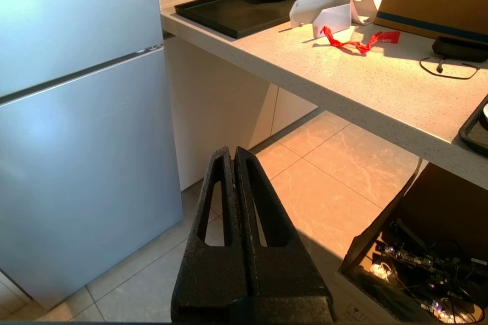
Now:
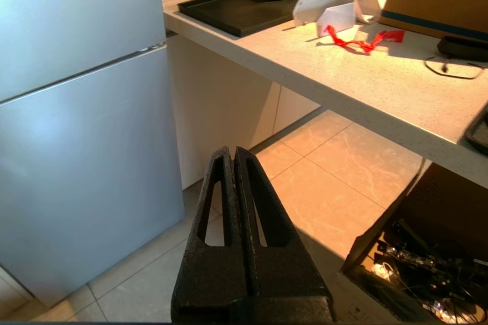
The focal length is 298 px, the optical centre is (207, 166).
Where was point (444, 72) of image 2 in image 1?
[439, 72]
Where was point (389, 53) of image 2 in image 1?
[385, 53]
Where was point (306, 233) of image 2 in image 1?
[305, 234]
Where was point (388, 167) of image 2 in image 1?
[385, 167]
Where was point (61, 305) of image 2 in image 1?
[59, 307]
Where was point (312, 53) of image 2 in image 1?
[308, 54]
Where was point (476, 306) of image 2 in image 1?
[474, 306]
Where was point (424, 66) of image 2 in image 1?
[419, 67]
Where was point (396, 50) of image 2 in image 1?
[391, 51]
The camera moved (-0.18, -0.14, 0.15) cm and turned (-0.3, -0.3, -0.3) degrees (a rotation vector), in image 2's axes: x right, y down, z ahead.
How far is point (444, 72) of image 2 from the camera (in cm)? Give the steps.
In image 1: (439, 72)
Lens distortion: small
Corrected for the turn = (439, 72) rotated by (0.3, 0.3, 0.3) degrees = (442, 71)
Parallax in x = 442 - 444 = -2 px, too small to triangulate
Depth by eye ≈ 54.2 cm
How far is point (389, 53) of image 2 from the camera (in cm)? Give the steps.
In image 1: (385, 53)
Lens distortion: small
Corrected for the turn = (385, 53) rotated by (0.3, 0.3, 0.3) degrees = (388, 52)
Parallax in x = 388 - 389 = -1 px, too small to triangulate
Depth by eye ≈ 59.7 cm
